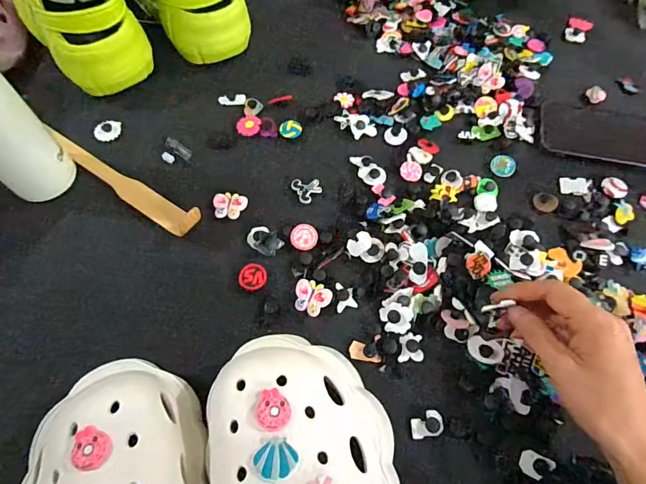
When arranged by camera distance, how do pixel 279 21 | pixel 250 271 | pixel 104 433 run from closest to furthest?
pixel 104 433, pixel 250 271, pixel 279 21

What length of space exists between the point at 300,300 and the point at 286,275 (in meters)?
0.030

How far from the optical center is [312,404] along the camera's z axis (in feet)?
0.881

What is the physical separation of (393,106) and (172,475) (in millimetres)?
419

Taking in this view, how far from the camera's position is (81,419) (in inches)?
10.29

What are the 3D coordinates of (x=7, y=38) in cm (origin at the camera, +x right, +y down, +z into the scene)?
(-48.5, -31.3, 63.1)

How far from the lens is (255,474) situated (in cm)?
24.0

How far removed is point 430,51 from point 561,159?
0.210 meters

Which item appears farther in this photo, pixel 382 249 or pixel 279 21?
pixel 279 21

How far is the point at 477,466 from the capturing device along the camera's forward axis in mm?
326

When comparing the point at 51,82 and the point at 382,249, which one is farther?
the point at 51,82

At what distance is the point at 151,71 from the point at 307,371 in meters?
0.415

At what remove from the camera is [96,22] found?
0.435 meters

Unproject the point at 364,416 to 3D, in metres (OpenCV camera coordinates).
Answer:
(0.029, 0.121, 0.283)

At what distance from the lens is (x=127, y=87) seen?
19.06 inches

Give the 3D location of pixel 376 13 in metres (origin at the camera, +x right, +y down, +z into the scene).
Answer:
(0.073, -0.311, 0.559)

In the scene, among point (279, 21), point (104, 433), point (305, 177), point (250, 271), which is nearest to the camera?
point (104, 433)

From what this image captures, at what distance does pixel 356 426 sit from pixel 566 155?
1.247ft

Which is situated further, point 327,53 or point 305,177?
point 327,53

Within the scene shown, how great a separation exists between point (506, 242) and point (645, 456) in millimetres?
201

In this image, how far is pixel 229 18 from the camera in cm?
48.9

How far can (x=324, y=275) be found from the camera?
1.278 ft

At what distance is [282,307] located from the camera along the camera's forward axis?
1.231ft
